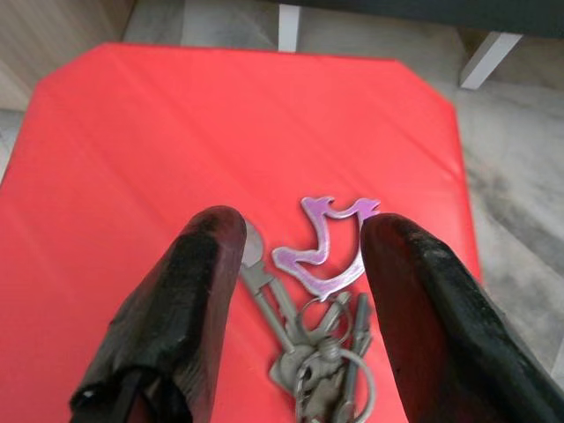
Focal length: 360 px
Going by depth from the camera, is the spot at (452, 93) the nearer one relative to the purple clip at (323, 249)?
Nope

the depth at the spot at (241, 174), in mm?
I'd estimate 187 millimeters.

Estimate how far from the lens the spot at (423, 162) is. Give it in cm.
About 19.4 centimeters from the camera.

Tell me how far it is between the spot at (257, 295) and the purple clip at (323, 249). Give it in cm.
Somewhere around 3.8 centimeters.

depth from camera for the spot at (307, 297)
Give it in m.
0.165 meters from the camera.

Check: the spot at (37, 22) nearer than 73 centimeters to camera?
Yep

